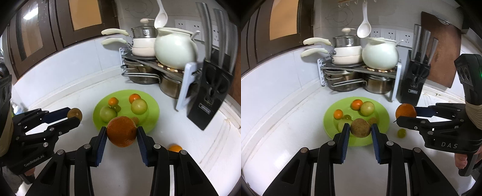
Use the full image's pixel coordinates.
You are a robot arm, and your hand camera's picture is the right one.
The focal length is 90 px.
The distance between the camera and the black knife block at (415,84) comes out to 32.7cm.
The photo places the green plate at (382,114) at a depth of 31.6cm.
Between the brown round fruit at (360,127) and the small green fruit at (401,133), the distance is 18.7cm.
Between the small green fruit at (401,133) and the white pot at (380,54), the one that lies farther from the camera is the white pot.
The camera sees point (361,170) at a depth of 18.2cm.
